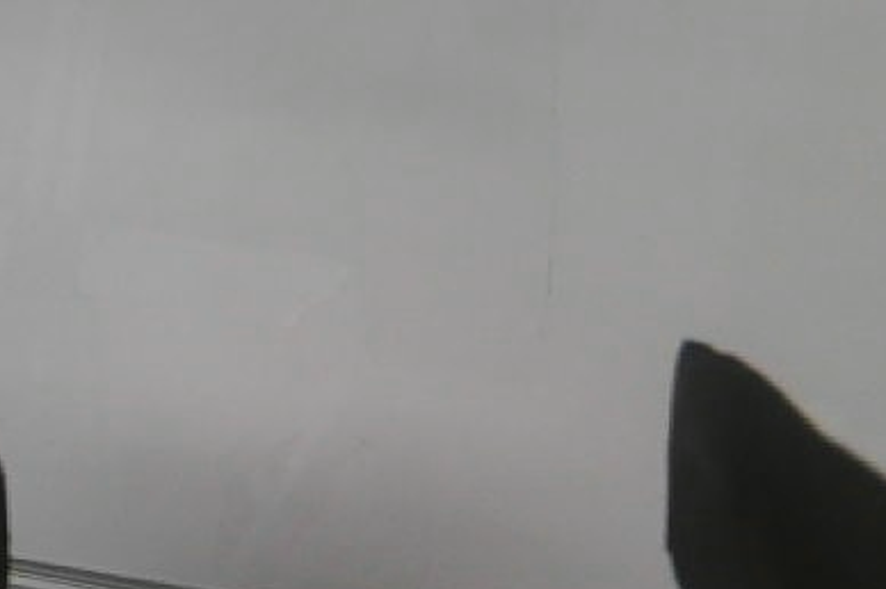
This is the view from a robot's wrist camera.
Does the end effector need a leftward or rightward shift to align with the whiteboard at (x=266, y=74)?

Looks like left.

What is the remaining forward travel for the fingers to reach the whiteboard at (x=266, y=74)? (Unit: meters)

0.207m or so.

